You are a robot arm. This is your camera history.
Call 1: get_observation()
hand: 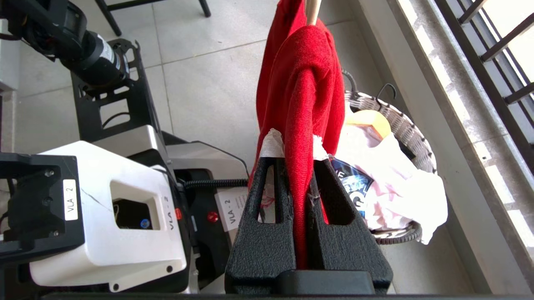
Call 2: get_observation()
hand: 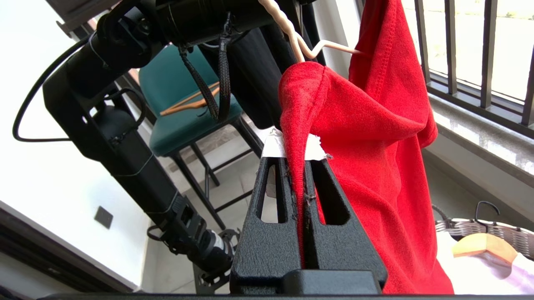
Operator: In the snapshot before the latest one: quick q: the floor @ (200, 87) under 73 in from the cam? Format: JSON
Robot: {"result": true}
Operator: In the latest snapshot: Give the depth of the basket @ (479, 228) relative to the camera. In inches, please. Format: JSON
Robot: {"result_in": 24.6}
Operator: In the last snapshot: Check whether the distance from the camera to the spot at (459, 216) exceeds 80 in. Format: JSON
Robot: {"result": false}
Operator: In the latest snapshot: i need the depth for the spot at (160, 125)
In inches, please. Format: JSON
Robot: {"result_in": 51.6}
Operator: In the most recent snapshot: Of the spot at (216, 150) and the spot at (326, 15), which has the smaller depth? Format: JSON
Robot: {"result": "spot at (326, 15)"}
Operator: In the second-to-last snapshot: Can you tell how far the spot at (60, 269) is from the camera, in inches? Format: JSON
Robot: {"result_in": 10.1}
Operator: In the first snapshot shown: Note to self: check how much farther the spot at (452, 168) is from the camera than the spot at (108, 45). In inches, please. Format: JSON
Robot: {"result_in": 10.3}
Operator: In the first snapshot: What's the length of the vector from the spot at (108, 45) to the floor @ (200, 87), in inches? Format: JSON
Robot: {"result_in": 22.7}
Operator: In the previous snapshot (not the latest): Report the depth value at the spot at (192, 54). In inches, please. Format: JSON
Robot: {"result_in": 45.2}
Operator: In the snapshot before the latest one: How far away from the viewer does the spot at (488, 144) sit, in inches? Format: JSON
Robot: {"result_in": 27.3}
